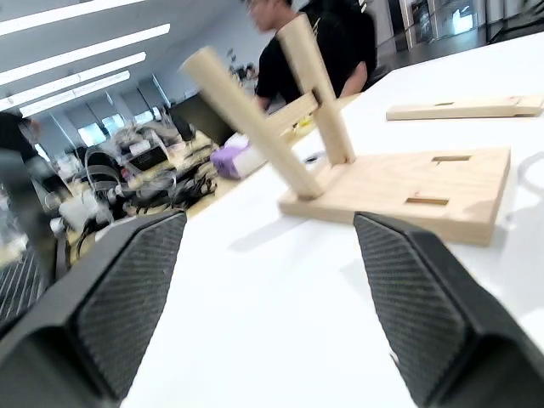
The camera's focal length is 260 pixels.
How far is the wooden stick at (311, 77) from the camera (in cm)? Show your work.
Physical size ≈ 19.7 cm
Opposite edges: (291, 22), (343, 163)
Size in pixels = sqrt((343 - 291)^2 + (163 - 22)^2) = 150 px
Depth = focal length * physical size / size in pixels = 260 * 19.7 / 150 = 34.1 cm
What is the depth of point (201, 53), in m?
0.248
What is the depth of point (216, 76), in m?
0.254
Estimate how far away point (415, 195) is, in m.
0.278
